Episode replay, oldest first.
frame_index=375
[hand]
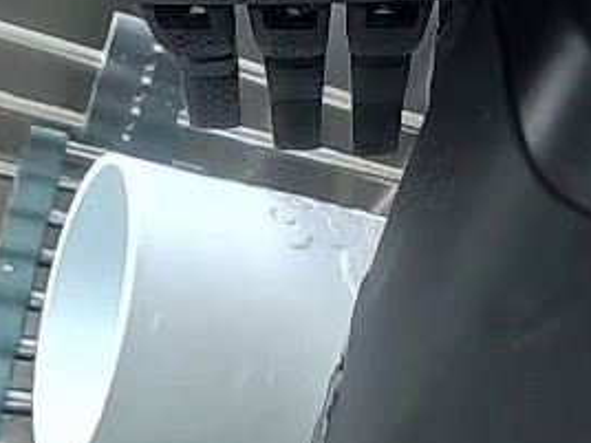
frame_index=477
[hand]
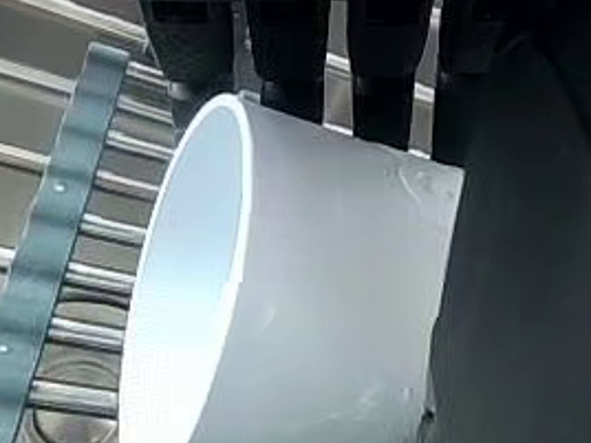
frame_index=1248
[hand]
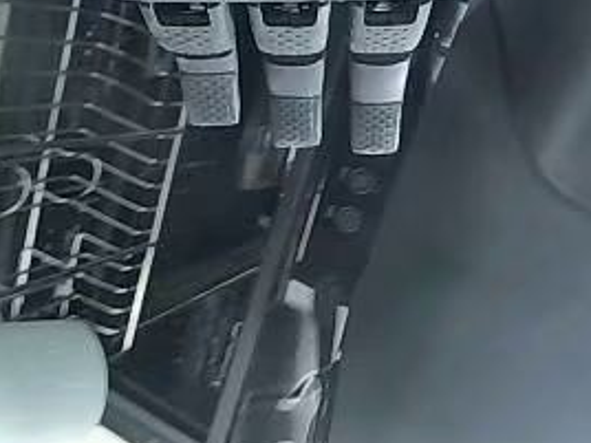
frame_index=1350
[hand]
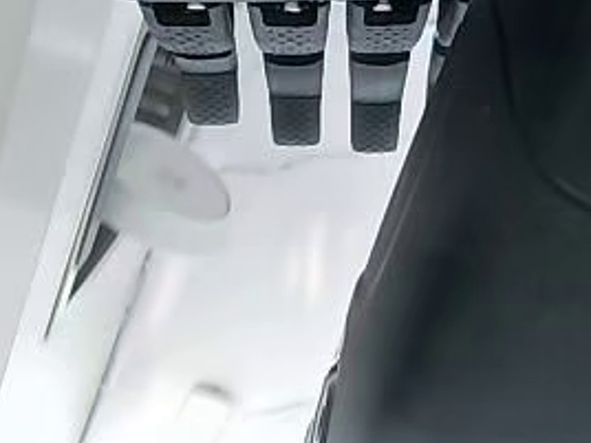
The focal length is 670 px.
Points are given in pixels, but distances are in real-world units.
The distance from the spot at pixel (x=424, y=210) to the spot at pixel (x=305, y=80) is 122 millimeters.
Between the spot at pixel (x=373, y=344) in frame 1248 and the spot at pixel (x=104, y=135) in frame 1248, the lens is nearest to the spot at pixel (x=373, y=344) in frame 1248.
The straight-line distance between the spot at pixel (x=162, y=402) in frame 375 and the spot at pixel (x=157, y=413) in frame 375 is 3 millimeters.
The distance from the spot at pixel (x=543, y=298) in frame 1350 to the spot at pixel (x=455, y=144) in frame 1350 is 19 millimeters.
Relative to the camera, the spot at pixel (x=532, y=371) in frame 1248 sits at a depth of 77 millimeters.
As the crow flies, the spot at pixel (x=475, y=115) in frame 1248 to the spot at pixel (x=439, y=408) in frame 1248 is 37 millimeters.
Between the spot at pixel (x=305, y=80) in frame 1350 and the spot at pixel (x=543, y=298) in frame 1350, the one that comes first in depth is the spot at pixel (x=543, y=298) in frame 1350.
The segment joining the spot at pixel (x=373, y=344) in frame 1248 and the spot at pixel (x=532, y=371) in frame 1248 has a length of 19 millimeters.
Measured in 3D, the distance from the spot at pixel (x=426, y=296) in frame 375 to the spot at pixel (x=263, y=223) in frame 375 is 98 millimeters.
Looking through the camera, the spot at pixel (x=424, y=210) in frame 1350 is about 73 millimeters away.
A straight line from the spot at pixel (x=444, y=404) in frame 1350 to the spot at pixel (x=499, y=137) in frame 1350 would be 34 millimeters long.
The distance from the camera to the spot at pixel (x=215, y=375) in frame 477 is 96 millimeters.
